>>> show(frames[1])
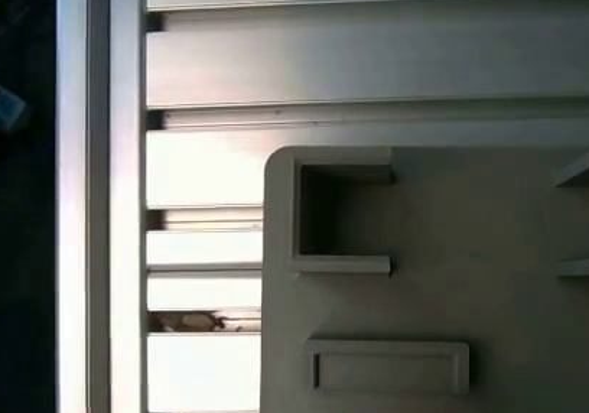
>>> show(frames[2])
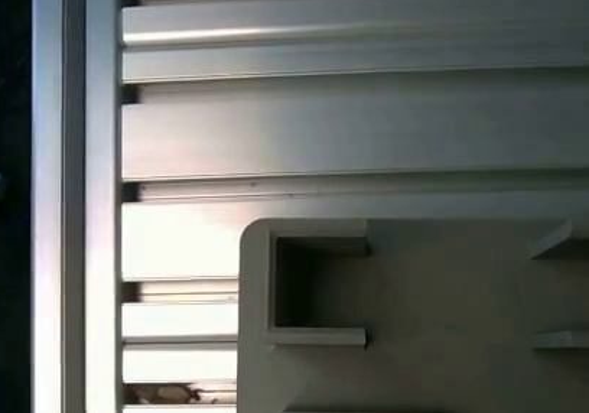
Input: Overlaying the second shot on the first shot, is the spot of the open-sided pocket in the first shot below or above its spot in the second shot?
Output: above
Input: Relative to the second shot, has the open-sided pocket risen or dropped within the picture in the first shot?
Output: risen
